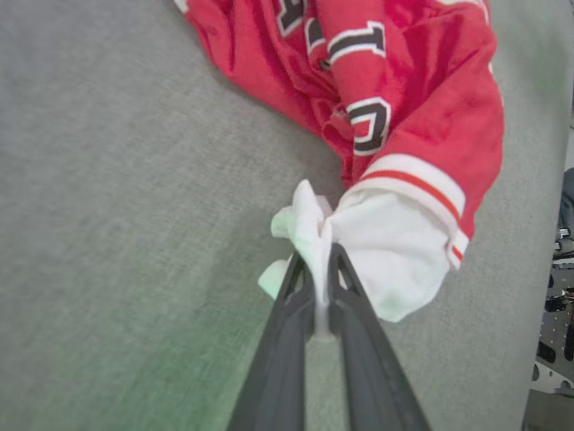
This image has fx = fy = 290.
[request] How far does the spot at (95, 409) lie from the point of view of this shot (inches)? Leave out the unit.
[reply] 4.5
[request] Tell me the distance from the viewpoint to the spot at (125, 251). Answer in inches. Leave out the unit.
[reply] 5.1
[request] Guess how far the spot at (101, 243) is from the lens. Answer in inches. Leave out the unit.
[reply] 5.0
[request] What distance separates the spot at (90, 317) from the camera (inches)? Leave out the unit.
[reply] 4.8
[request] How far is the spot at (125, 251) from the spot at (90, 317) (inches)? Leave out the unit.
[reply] 1.1
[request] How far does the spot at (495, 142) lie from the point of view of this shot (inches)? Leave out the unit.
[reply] 4.7
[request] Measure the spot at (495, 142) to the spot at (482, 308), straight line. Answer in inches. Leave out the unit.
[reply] 3.9
